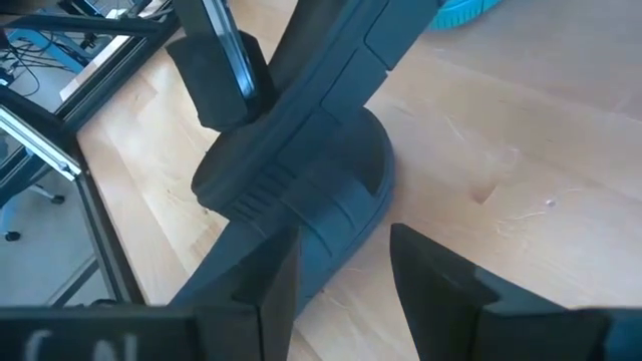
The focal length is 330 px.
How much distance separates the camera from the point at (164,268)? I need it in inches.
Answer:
12.0 in
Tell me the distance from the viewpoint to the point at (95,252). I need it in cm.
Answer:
35.5 cm
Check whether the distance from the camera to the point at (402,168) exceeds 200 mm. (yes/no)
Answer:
yes
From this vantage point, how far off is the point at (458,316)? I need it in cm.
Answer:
6.1 cm
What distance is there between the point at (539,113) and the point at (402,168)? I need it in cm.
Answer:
9.9 cm
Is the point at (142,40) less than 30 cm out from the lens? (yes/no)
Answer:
no
